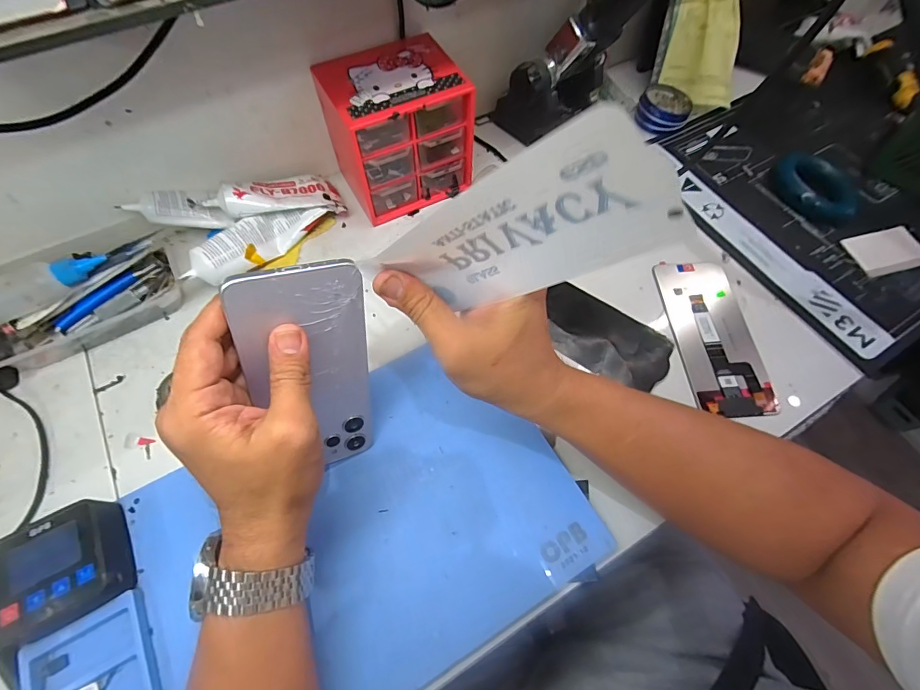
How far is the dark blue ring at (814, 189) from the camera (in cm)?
45.6
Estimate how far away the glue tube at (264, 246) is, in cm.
42.6
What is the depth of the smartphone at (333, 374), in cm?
28.3
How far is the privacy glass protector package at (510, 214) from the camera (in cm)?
20.6
